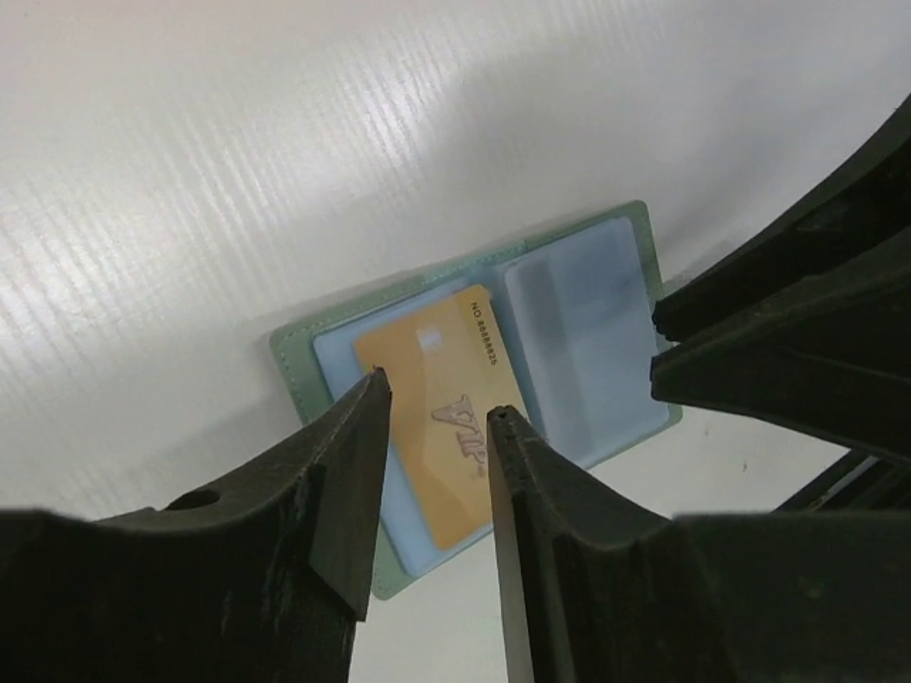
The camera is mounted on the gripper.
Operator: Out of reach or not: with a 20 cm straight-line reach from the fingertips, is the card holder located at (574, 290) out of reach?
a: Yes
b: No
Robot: b
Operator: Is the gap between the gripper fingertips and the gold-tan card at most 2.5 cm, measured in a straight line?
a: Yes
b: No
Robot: b
